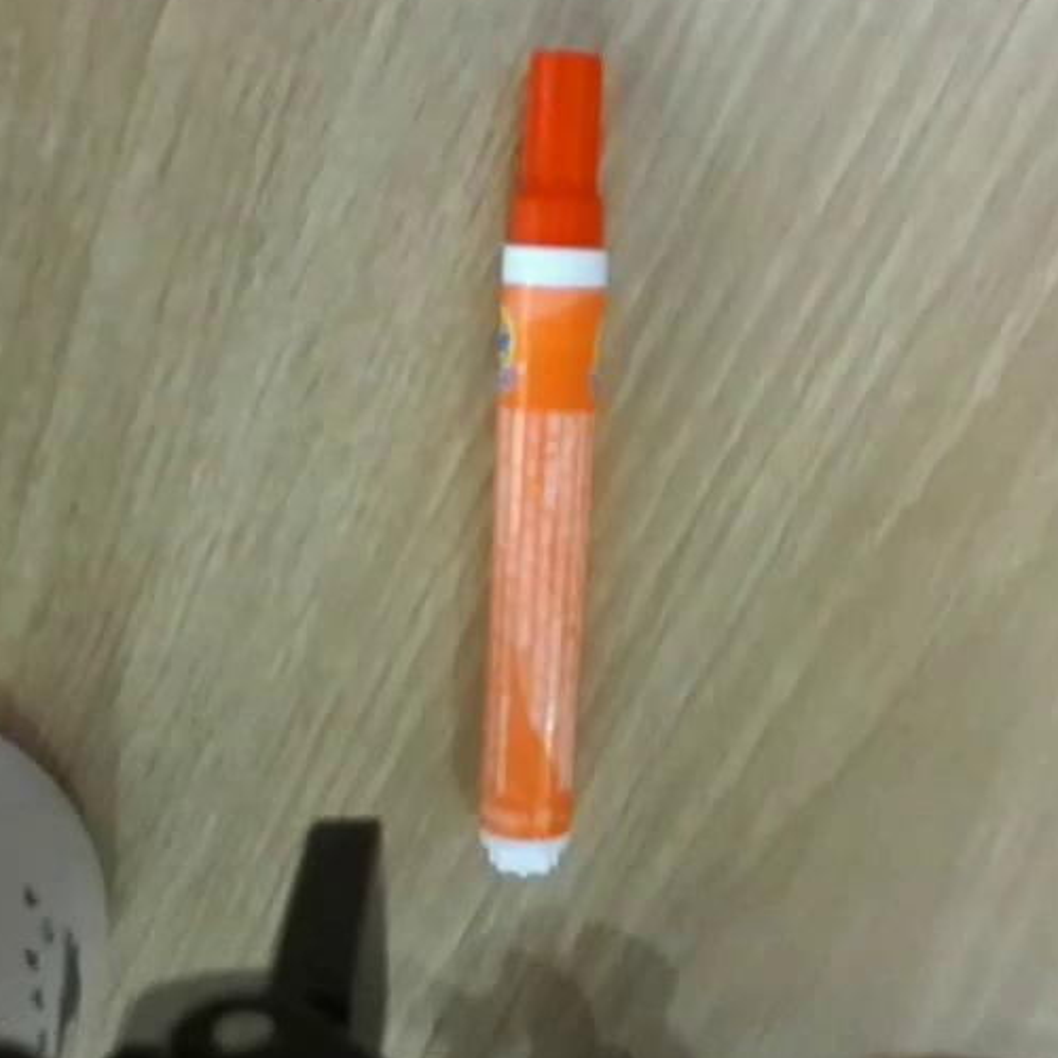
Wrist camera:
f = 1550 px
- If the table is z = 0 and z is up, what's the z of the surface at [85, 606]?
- It's 0 centimetres up.
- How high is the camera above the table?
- The camera is at 26 centimetres.
